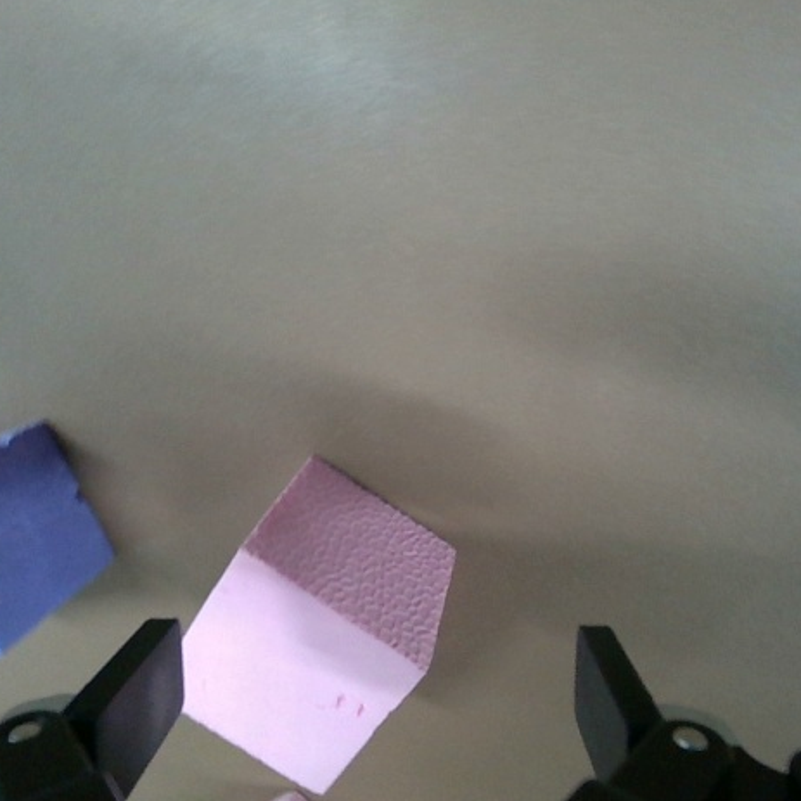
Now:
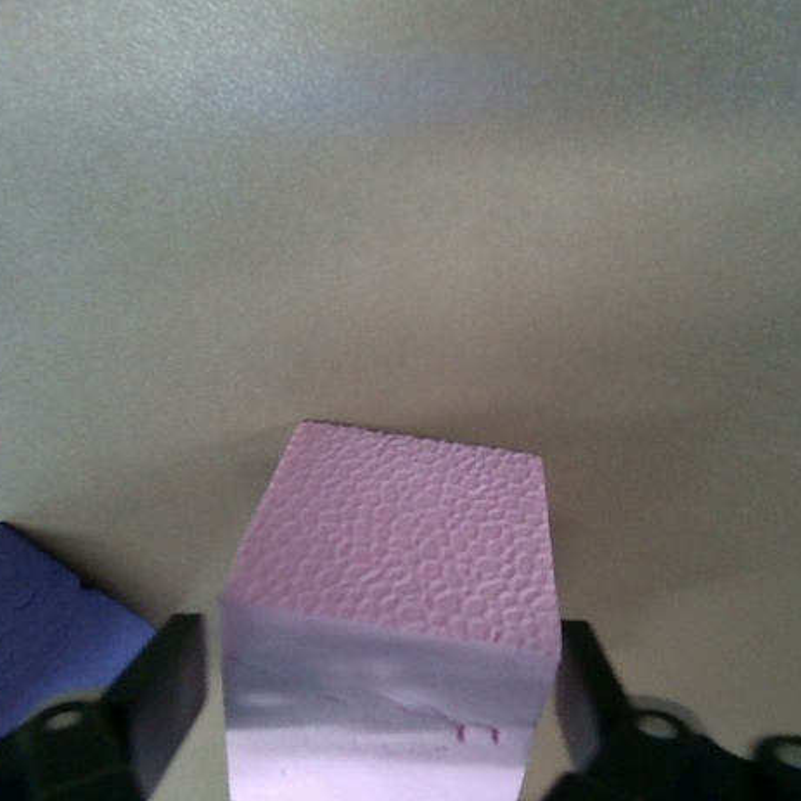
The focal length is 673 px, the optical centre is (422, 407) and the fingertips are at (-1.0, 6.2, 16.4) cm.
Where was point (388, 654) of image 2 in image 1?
[324, 630]
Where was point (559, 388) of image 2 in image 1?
[488, 511]
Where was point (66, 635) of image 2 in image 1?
[55, 526]
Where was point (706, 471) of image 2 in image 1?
[555, 604]
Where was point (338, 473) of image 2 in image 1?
[327, 501]
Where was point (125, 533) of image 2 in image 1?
[135, 471]
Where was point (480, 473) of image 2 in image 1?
[415, 542]
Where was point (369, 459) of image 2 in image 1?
[349, 501]
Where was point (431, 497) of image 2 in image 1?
[381, 544]
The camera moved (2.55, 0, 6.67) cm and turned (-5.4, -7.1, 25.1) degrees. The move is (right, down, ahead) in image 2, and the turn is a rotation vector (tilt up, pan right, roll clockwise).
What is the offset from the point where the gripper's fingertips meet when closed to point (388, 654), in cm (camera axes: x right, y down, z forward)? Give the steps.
Same point in image 1: (324, 630)
Lens distortion: small
Corrected for the turn = (324, 630) rotated by (5.4, 7.1, -25.1) degrees = (494, 565)
Parallax in x = 494 - 388 = 106 px
Pixels from centre = 494 - 422 = 72 px
Depth = (focal length * move right - pixels from centre * move ahead) / parallax = (673 * 2.55 - 72 * 6.67) / 106 = (1716.15 - 480.24) / 106 = 1235.91 / 106 = 11.7 cm
Right of the camera = (x - centre x) * depth / focal length = (388 - 422) * 11.7 / 673 = -0.6 cm
Down from the camera = (y - centre y) * depth / focal length = (654 - 407) * 11.7 / 673 = 4.3 cm
From the fingertips = (right, down, depth) - fingertips = (-0.6, 4.3, 11.7) - (-1.0, 6.2, 16.4) = (0.4, -1.9, -4.7) cm
Would the fingertips close on that exact spot? no
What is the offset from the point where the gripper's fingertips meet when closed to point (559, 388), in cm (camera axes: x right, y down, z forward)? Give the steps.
Same point in image 1: (488, 511)
Lens distortion: small
Corrected for the turn = (488, 511) rotated by (5.4, 7.1, -25.1) degrees = (595, 394)
Parallax in x = 595 - 559 = 36 px
Pixels from centre = 595 - 422 = 173 px
Depth = (focal length * move right - pixels from centre * move ahead) / parallax = (673 * 2.55 - 173 * 6.67) / 36 = (1716.15 - 1153.91) / 36 = 562.24 / 36 = 15.6 cm
Right of the camera = (x - centre x) * depth / focal length = (559 - 422) * 15.6 / 673 = 3.2 cm
Down from the camera = (y - centre y) * depth / focal length = (388 - 407) * 15.6 / 673 = -0.4 cm
From the fingertips = (right, down, depth) - fingertips = (3.2, -0.4, 15.6) - (-1.0, 6.2, 16.4) = (4.2, -6.6, -0.8) cm
Would the fingertips close on that exact spot? no
